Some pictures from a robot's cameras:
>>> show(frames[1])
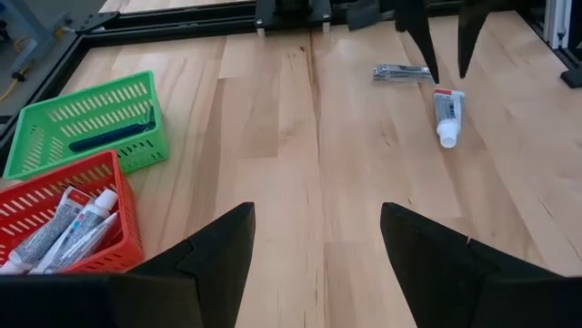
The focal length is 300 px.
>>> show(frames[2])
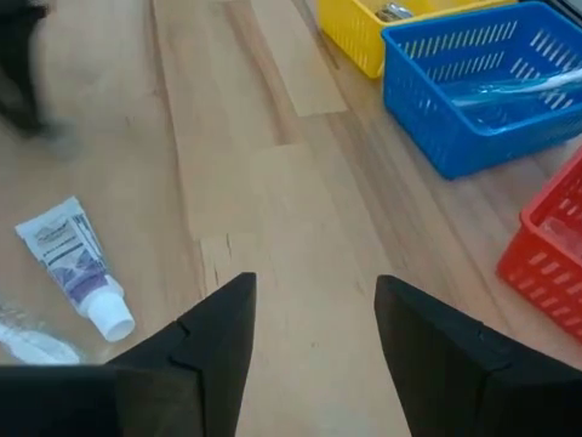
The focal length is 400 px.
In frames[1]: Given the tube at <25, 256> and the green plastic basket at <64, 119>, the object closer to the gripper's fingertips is the tube.
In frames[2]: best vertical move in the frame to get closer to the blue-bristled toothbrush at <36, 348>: down
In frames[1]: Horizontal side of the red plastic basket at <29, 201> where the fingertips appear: right
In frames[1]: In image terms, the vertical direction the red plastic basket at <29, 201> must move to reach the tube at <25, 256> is down.
